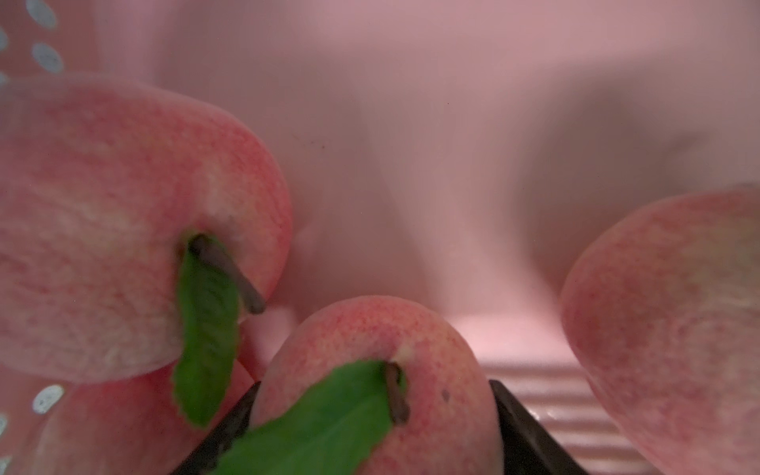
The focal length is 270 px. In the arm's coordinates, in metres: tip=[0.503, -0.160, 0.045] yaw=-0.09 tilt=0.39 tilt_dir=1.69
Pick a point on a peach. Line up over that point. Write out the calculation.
Peach: at (431, 370)
Spot straight below the gripper: (381, 351)
Error right in the image ≈ 0.017 m
Error up in the image ≈ 0.021 m (measured in the arm's xy plane; from this camera angle, the point appears below the landing spot)
Image right, in the arm's axes = (cos(yaw), sin(yaw)) = (cos(-0.09), sin(-0.09)) = (0.996, -0.090)
Image up, in the arm's axes = (-sin(yaw), cos(yaw)) = (0.090, 0.996)
Move = error right × image right + error up × image up = 0.017 × (0.996, -0.090) + 0.021 × (0.090, 0.996) = (0.019, 0.019) m
New position = tip + move = (0.503, -0.160) + (0.019, 0.019) = (0.522, -0.141) m
Length of the move = √(0.019² + 0.019²) = 0.027 m
Lined up before the move (within 0.02 m)? 0.027 ≥ 0.02, so no
